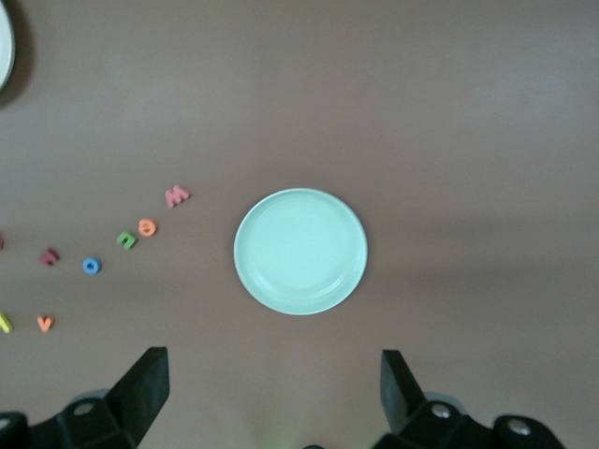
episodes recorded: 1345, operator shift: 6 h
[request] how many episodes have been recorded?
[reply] 1345 episodes have been recorded.
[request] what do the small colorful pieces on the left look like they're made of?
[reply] They look like plastic or foam.
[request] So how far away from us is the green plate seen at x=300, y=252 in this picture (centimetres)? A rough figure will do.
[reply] 56 centimeters or so.
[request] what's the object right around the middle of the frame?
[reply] It's a round, light turquoise plate.
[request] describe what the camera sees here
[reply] A turquoise plate sits on a plain grey-brown surface with small colorful letter-like pieces to its left, part of a pale round object at the top left, and two black gripper fingers at the bottom.
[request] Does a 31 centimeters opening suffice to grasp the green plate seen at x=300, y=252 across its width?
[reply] Yes.
